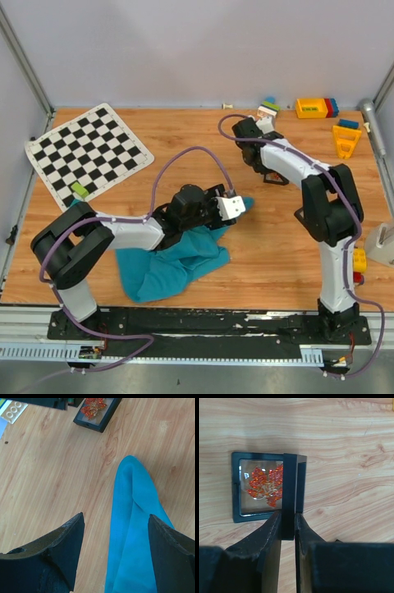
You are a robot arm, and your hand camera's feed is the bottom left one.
the teal garment at column 133, row 491 distance along gripper axis: 56 millimetres
hand lateral shift for the teal garment at column 133, row 491: Right: 20 millimetres
